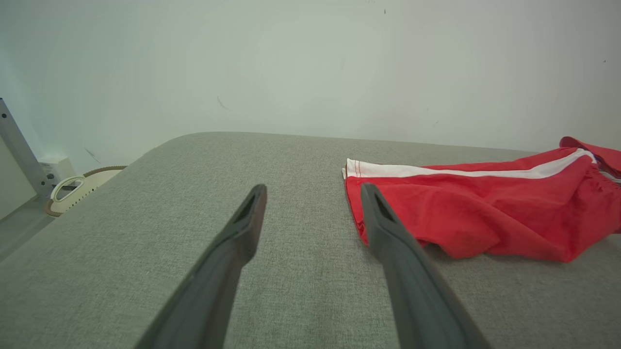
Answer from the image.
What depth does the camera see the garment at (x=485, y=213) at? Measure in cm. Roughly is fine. approximately 20 centimetres
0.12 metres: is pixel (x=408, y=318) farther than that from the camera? no
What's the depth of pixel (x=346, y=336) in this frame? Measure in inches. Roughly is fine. approximately 6 inches
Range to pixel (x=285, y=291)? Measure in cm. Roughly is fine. approximately 18 centimetres
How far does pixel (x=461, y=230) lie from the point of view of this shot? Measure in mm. approximately 192 millimetres
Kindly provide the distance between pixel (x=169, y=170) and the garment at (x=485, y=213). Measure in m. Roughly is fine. approximately 0.38 metres
